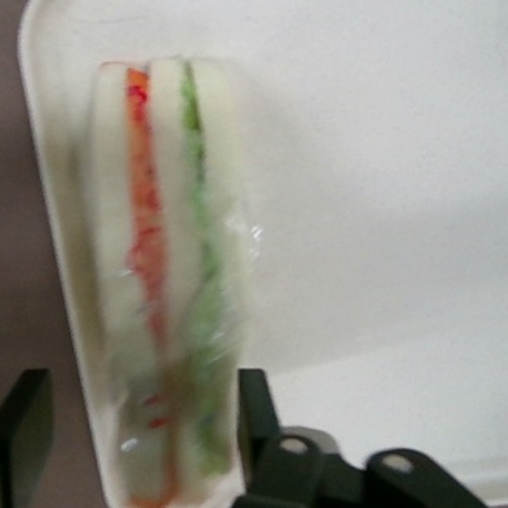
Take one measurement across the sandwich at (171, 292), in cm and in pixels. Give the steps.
True size ~ 13.9 cm
Endpoints: (156, 61), (185, 505)
Size in pixels = sqrt((185 - 156)**2 + (505 - 61)**2) = 445 px
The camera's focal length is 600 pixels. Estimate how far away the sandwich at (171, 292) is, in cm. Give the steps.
Depth = focal length * true size / size in pixels = 600 * 13.9 / 445 = 18.7 cm
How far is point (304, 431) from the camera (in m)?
0.122
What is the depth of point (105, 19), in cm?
22.7
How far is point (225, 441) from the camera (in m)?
0.178
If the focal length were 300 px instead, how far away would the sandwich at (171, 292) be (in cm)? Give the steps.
Depth = focal length * true size / size in pixels = 300 * 13.9 / 445 = 9.4 cm
